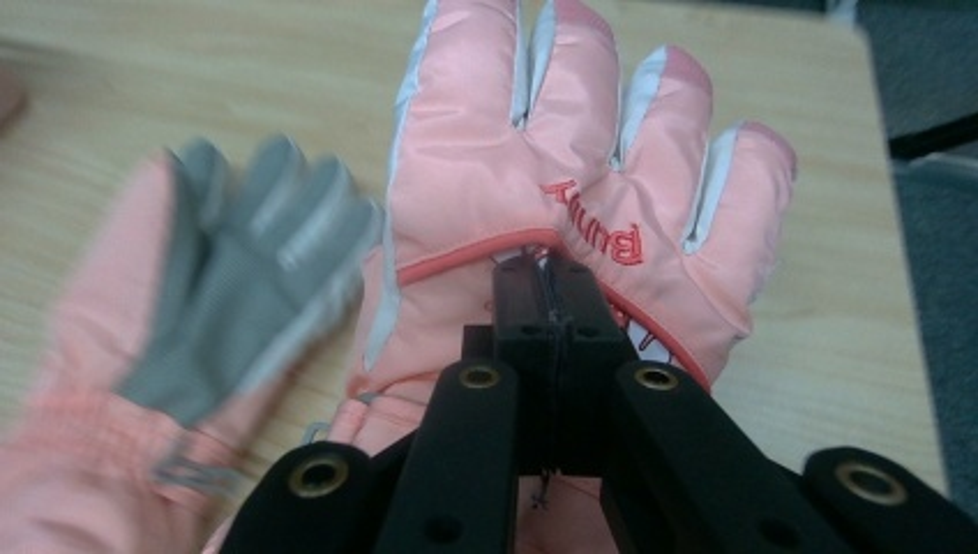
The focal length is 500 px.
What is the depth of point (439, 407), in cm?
6.6
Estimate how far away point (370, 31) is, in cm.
36.6
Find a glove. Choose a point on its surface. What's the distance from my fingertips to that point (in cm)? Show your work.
Where the fingertips would meet: pixel (527, 305), depth ~ 11.2 cm
Glove: pixel (215, 280), depth ~ 20.3 cm
Forward = object depth - fingertip depth = 20.3 - 11.2 = 9.1 cm
Right of the fingertips ~ -11.9 cm
Down from the fingertips ~ -0.5 cm
Total distance = sqrt(forward**2 + right**2 + down**2) = sqrt(9.1**2 + (-11.9)**2 + (-0.5)**2) = 15.0 cm
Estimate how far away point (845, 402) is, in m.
0.201
